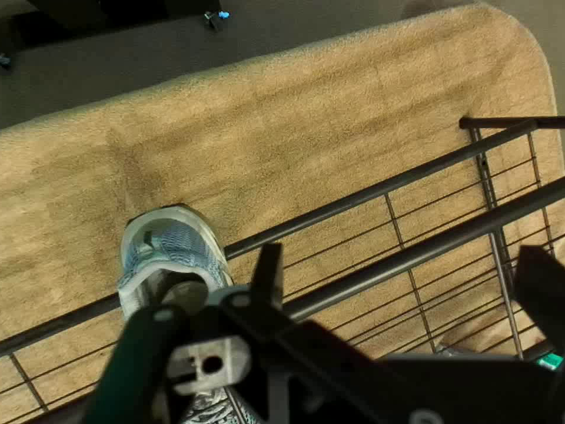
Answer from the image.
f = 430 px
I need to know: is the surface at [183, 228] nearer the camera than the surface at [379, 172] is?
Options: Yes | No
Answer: Yes
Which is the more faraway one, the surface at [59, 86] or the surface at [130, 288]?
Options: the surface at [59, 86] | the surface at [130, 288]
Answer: the surface at [59, 86]
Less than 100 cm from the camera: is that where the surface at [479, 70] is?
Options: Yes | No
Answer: Yes
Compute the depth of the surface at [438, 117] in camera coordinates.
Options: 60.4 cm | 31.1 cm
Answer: 60.4 cm
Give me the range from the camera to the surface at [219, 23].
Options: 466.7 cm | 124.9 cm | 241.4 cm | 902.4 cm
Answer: 124.9 cm
